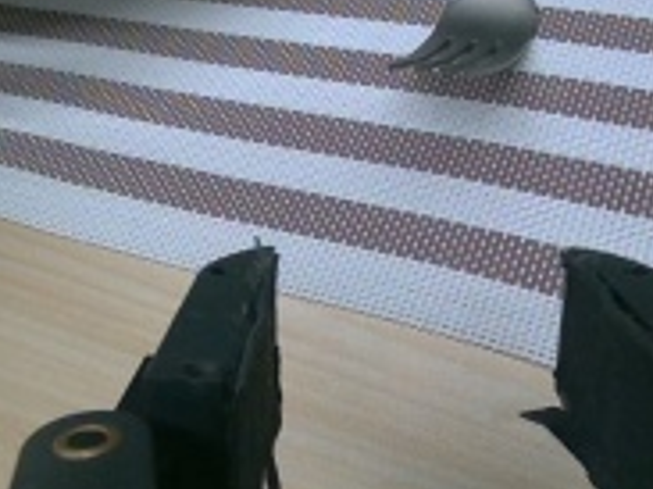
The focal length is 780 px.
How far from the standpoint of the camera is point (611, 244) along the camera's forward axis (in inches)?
6.06

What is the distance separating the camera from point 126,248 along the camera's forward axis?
18.2 centimetres

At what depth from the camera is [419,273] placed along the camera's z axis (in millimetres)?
160

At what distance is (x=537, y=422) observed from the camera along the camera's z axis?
0.454ft

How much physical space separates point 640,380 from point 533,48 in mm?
127

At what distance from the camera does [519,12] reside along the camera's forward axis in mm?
191

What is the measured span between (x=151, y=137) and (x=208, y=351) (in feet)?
0.435

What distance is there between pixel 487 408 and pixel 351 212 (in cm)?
5.4

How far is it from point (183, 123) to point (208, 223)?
0.111ft

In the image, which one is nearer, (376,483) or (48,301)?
(376,483)

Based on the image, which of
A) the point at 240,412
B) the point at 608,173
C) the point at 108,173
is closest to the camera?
the point at 240,412

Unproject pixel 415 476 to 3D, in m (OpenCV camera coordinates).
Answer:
(0.016, 0.042, 0.138)

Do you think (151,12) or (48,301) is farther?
(151,12)

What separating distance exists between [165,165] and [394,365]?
80 millimetres

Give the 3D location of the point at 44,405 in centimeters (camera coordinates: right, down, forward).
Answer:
(-5.9, 3.4, 16.4)

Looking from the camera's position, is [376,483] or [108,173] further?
[108,173]

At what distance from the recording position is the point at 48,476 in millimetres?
65

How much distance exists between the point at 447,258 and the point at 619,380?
0.264 feet

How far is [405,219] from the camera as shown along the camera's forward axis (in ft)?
0.552

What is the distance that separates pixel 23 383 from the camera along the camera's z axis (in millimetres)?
168

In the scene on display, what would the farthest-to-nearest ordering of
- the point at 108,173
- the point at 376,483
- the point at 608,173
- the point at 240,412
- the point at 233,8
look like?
the point at 233,8, the point at 108,173, the point at 608,173, the point at 376,483, the point at 240,412

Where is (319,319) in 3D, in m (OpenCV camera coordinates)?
(-0.001, 0.016, 0.160)

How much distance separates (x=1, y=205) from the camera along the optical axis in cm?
19.9
